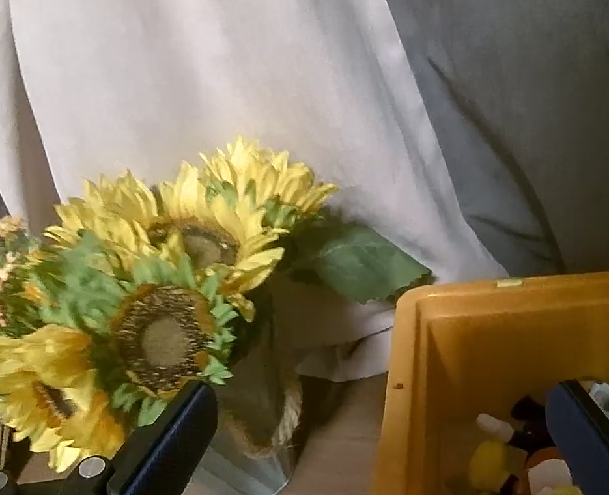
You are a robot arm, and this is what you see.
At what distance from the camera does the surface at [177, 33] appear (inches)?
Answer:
11
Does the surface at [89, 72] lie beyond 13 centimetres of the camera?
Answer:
yes
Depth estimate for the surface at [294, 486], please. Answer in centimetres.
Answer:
30
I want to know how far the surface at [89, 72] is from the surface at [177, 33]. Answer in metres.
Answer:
0.08
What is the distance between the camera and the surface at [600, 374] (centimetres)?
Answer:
24
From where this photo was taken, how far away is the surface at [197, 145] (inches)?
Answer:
13
